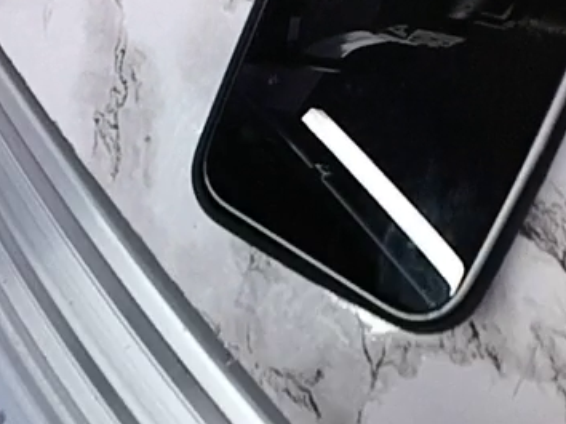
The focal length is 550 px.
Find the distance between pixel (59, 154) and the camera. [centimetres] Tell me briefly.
Pixel (59, 154) appears at a camera distance of 17.3 cm.
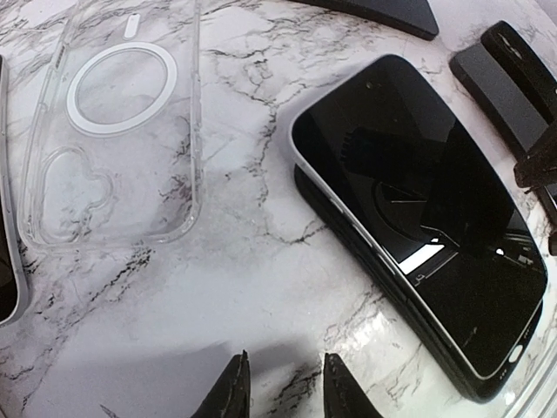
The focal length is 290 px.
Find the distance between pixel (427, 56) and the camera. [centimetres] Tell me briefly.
Pixel (427, 56) appears at a camera distance of 15.4 cm.
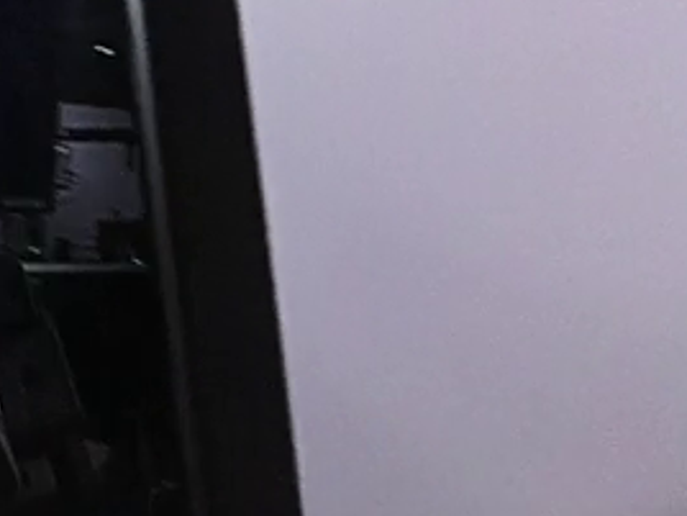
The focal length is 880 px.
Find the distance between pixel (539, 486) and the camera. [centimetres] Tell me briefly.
Pixel (539, 486) appears at a camera distance of 79.8 cm.
